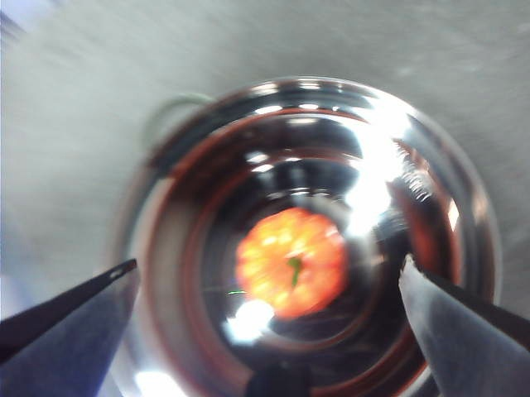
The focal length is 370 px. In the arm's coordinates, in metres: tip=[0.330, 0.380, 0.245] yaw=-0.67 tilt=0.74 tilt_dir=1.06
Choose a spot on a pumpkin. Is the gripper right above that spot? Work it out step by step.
Pumpkin: at (291, 263)
Going straight down, the gripper lands at: (295, 300)
Error right in the image ≈ -0.002 m
Error up in the image ≈ 0.024 m
Image right, in the arm's axes = (cos(yaw), sin(yaw)) = (cos(-0.67), sin(-0.67)) = (0.784, -0.621)
Image up, in the arm's axes = (-sin(yaw), cos(yaw)) = (0.621, 0.784)
Move = error right × image right + error up × image up = -0.002 × (0.784, -0.621) + 0.024 × (0.621, 0.784) = (0.013, 0.020) m
Goal = tip + move = (0.330, 0.380) + (0.013, 0.020) = (0.343, 0.400) m
Distance to move = √(0.013² + 0.020²) = 0.024 m
Lined up (within 0.02 m)? 0.024 ≥ 0.02, so no
